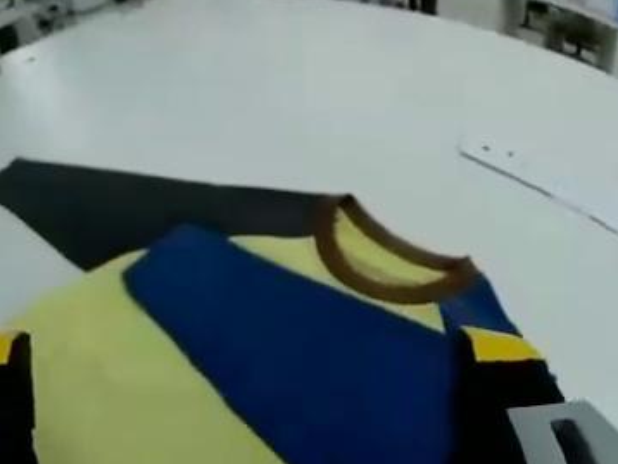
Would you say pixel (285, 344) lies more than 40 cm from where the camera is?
No

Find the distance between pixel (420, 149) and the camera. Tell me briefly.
It's about 39.8 cm away.

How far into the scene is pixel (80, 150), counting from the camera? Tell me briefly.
Around 42.1 cm.

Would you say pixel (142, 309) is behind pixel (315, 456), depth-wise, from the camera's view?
Yes

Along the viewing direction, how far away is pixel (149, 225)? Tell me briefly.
About 32.0 cm.

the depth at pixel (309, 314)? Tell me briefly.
It's roughly 25.2 cm from the lens.

